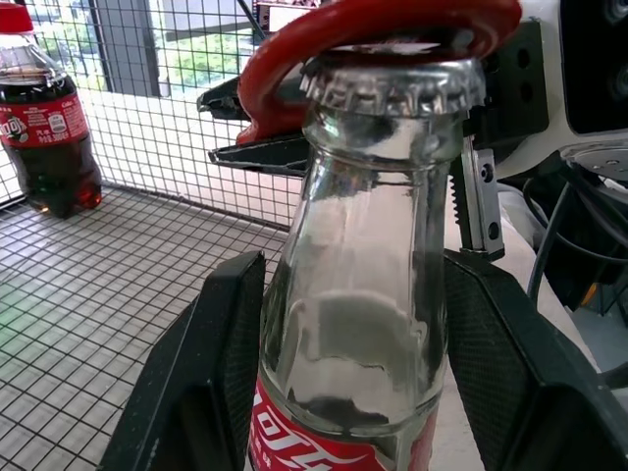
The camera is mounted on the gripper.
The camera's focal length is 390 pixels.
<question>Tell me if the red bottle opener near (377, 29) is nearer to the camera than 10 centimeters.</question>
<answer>Yes</answer>
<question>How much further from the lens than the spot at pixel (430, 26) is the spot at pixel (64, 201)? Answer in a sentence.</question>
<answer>Seen from the camera, the spot at pixel (64, 201) lies further off than the spot at pixel (430, 26) by about 26.3 centimeters.</answer>
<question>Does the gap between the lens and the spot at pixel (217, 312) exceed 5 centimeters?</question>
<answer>Yes</answer>
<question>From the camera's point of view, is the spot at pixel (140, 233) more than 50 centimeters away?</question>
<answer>No</answer>
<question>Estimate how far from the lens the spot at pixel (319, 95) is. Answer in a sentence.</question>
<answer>The image puts the spot at pixel (319, 95) at a depth of 6.7 centimeters.</answer>
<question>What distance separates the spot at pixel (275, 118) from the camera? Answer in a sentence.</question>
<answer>The spot at pixel (275, 118) is at a depth of 8.5 centimeters.</answer>
